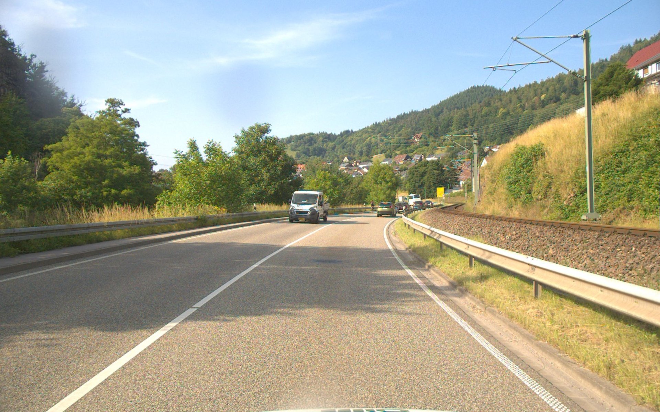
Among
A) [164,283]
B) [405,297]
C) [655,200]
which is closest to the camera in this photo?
[405,297]

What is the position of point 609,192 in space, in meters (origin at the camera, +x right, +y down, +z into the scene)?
(12.62, -0.44, 25.58)

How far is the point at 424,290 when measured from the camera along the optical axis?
33.0ft

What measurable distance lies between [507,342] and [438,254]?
884 centimetres

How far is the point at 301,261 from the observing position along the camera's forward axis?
1442 centimetres

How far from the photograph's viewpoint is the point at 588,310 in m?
6.87

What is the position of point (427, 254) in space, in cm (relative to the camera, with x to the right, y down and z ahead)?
(261, 141, 1579)

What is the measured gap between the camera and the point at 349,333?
6.59 m

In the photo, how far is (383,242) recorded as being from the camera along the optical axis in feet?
73.5

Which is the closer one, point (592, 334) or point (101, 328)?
point (592, 334)

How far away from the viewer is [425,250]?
17023mm

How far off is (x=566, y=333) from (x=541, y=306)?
4.00ft

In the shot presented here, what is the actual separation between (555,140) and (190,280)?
29.9 meters

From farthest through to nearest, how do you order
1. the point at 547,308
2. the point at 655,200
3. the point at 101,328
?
1. the point at 655,200
2. the point at 547,308
3. the point at 101,328

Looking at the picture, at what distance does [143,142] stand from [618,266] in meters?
54.9

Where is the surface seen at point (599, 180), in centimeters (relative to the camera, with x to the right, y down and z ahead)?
(1270, -102, 2673)

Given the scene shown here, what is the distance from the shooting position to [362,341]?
623 cm

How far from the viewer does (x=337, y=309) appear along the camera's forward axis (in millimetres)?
8120

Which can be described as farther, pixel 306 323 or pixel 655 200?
pixel 655 200

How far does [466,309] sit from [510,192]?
1183 inches

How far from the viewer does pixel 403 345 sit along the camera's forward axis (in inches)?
244

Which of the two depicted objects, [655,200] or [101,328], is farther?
[655,200]

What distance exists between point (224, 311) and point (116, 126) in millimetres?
49548
